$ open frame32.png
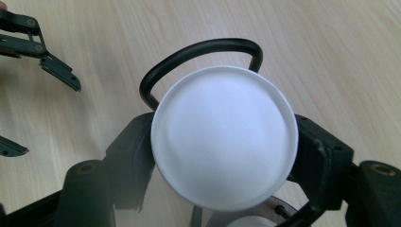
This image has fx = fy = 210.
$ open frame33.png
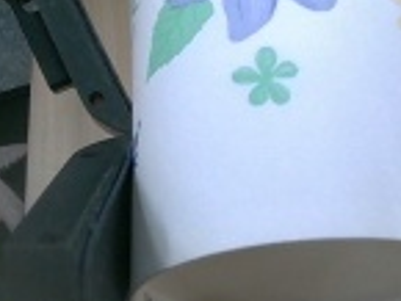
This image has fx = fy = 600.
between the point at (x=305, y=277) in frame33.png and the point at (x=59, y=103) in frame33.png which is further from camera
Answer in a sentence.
The point at (x=59, y=103) in frame33.png, it's more distant.
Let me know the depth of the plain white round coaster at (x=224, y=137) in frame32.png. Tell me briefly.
Estimated at 3.0 inches.
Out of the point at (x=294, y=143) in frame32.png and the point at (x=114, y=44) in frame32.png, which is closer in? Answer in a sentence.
The point at (x=294, y=143) in frame32.png is nearer the lens.
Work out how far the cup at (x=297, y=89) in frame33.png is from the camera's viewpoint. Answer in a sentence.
It's roughly 2.9 inches from the lens.
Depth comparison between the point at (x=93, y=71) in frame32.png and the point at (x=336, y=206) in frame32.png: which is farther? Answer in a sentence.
The point at (x=93, y=71) in frame32.png is deeper.
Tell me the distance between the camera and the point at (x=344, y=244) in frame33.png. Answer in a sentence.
It's 2.7 inches away.
